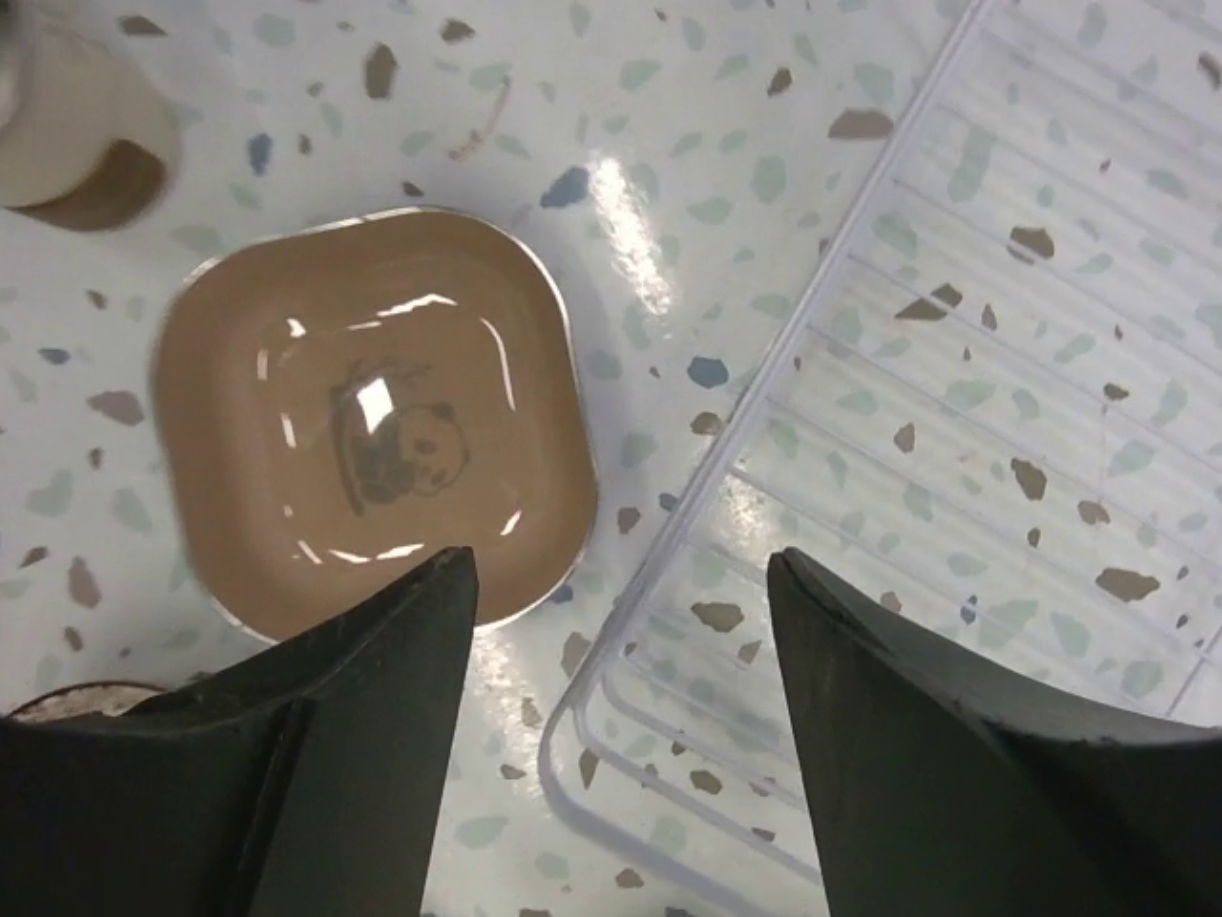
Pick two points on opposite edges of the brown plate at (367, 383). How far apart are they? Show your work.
Physical size ≈ 14.4 cm
Opposite edges: (170, 466), (578, 393)
Size in pixels = sqrt((578 - 170)^2 + (466 - 393)^2) = 414 px
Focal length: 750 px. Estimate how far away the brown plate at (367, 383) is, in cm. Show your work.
Depth = focal length * physical size / size in pixels = 750 * 14.4 / 414 = 26.1 cm
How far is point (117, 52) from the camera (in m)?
0.287
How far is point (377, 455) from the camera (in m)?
0.287
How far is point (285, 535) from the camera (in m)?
0.284
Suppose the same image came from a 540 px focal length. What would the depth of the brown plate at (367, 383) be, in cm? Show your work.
Depth = focal length * physical size / size in pixels = 540 * 14.4 / 414 = 18.8 cm
